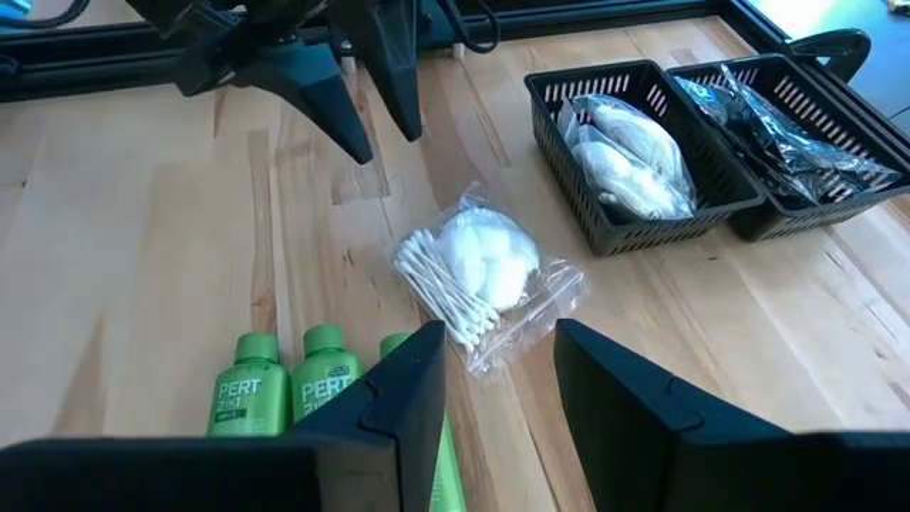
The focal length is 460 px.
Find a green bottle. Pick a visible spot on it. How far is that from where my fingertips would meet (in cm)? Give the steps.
Where the fingertips would meet: at (510, 334), depth: about 10.9 cm
Green bottle: at (250, 397), depth: about 23.5 cm
Ahead = object depth - fingertip depth = 23.5 - 10.9 = 12.6 cm
Right of the fingertips: about -12.0 cm
Down from the fingertips: about 5.4 cm
Distance = sqrt(ahead^2 + right^2 + down^2) = sqrt(12.6^2 + (-12.0)^2 + 5.4^2) = 18.2 cm
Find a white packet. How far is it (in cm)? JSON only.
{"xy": [488, 283], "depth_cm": 28.9}
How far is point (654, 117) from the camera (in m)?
0.367
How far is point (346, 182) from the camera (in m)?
0.355
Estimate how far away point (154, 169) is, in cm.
35.5
